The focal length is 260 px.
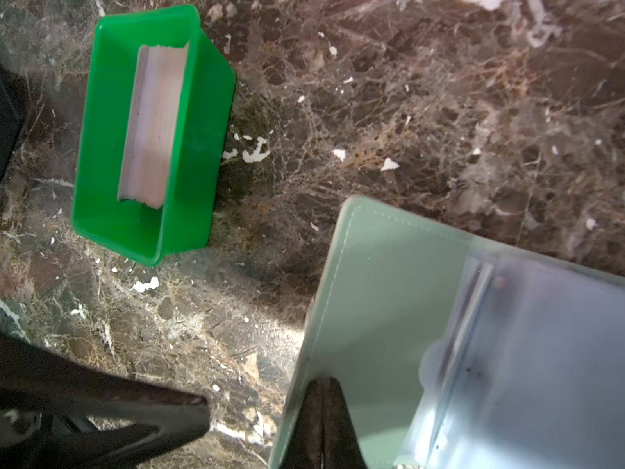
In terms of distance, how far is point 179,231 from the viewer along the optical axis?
0.156 metres

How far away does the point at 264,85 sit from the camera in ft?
0.557

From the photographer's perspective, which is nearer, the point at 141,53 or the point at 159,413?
the point at 159,413

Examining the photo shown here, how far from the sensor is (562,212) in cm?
10.4

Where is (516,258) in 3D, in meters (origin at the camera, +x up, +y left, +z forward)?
(-0.009, -0.085, 0.106)

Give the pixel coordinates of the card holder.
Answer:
(374,292)

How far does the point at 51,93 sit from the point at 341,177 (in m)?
0.337

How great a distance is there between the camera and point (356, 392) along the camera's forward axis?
0.306ft

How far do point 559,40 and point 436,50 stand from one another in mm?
47

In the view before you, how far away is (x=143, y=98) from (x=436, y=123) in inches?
6.47

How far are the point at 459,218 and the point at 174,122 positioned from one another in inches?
6.16

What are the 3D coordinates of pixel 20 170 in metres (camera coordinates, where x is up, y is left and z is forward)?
(0.068, 0.333, 0.314)

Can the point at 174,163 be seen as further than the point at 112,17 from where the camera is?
No

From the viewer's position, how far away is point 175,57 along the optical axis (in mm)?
151

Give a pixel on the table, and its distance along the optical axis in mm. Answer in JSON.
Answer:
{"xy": [476, 102], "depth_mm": 119}

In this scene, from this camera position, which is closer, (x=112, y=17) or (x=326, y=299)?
(x=326, y=299)

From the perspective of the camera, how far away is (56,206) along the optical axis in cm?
27.8

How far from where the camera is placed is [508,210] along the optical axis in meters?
0.112

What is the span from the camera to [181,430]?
0.087 m

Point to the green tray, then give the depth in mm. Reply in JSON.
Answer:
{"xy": [199, 142], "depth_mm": 157}
